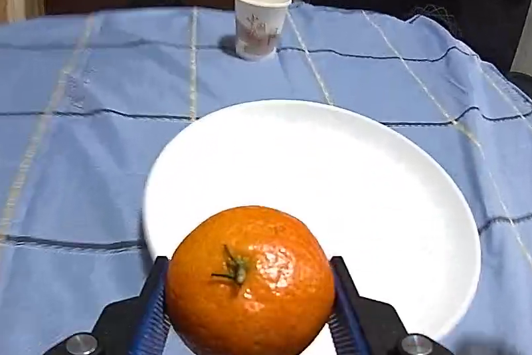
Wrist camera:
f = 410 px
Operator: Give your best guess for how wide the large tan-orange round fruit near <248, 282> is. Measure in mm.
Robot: 42 millimetres
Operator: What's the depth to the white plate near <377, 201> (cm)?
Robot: 34.5 centimetres
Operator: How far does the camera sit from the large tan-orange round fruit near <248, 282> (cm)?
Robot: 9.1 centimetres
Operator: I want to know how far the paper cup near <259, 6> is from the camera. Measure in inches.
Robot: 18.3 inches
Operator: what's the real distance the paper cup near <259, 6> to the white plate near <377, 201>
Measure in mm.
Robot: 271 millimetres
